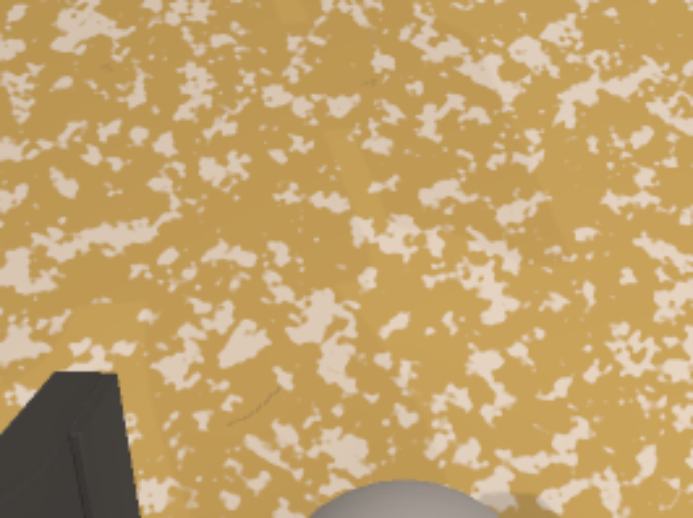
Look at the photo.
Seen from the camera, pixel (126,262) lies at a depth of 22.9 cm.
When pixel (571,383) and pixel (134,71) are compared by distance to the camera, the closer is pixel (571,383).
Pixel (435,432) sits 21.1 cm from the camera.
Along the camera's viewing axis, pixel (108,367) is 21.9 cm out.
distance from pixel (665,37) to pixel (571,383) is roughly 7.9 cm
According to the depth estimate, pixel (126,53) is 25.3 cm from the camera.
